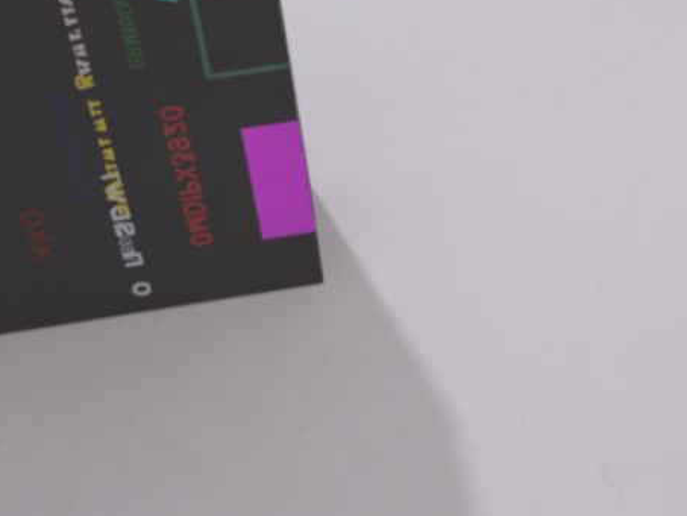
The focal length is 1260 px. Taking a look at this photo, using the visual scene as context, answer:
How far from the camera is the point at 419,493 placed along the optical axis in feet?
1.122

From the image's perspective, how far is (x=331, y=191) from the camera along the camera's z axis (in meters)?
0.452

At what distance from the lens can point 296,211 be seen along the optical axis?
1.290 ft

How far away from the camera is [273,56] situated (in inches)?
14.09

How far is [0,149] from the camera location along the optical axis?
1.209 ft

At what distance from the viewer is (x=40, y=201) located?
381 mm

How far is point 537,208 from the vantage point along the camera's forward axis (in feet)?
1.413

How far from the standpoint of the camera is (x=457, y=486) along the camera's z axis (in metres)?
0.342
